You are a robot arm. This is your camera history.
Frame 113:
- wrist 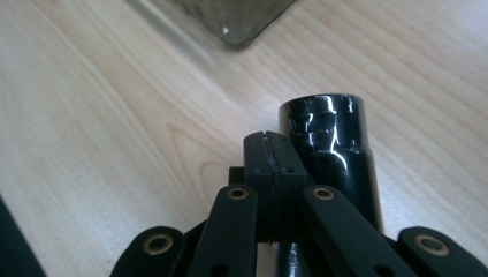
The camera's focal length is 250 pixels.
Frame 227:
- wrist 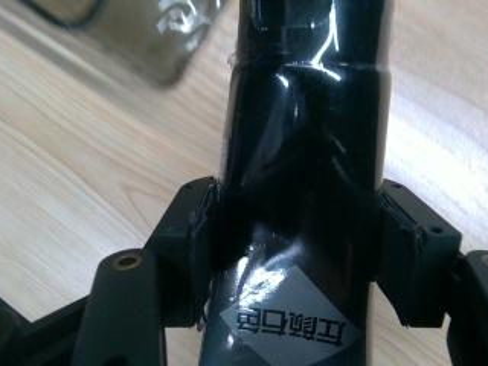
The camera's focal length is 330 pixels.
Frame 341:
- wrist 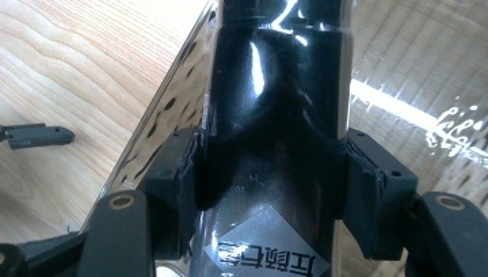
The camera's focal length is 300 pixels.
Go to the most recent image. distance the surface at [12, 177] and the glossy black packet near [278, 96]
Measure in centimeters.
28.4 centimeters
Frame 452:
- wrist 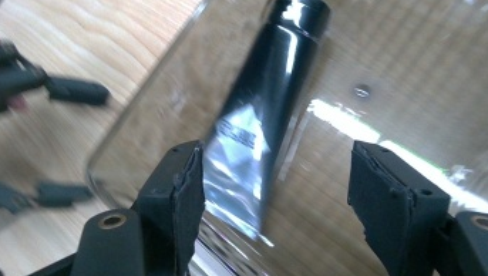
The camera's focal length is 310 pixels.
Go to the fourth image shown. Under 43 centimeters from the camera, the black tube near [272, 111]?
Yes
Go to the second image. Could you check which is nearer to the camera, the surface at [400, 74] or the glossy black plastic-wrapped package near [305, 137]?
The glossy black plastic-wrapped package near [305, 137]
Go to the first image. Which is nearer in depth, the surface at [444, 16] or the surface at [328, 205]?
The surface at [328, 205]
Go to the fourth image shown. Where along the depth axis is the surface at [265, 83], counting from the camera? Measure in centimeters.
18.6 centimeters
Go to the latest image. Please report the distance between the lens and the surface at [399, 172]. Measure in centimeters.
7.9 centimeters
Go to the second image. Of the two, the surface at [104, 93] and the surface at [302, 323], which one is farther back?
The surface at [104, 93]
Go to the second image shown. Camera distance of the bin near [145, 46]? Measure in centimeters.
18.8 centimeters
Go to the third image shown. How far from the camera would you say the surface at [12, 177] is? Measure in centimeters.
25.7 centimeters
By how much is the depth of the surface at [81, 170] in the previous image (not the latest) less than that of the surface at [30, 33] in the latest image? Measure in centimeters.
6.2 centimeters
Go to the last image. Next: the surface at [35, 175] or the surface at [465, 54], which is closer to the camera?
The surface at [465, 54]
